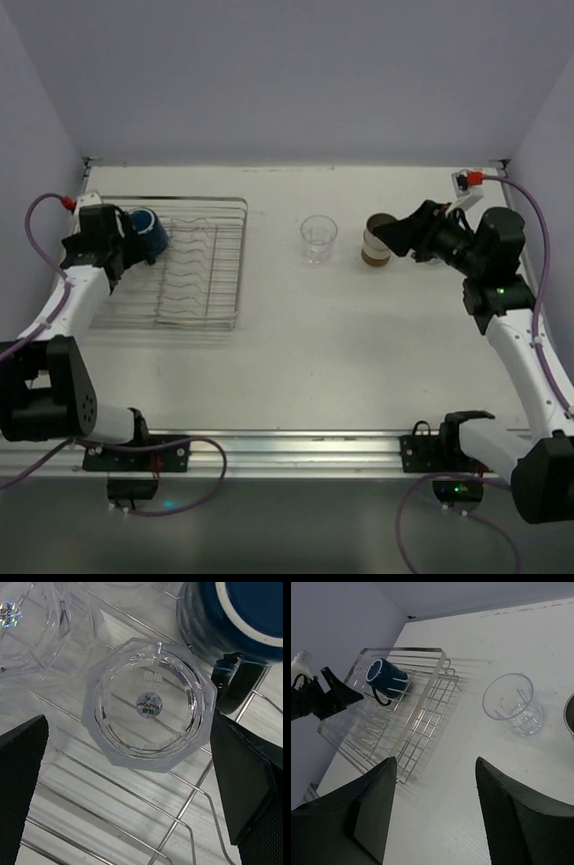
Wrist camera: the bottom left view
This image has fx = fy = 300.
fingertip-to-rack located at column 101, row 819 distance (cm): 14.5
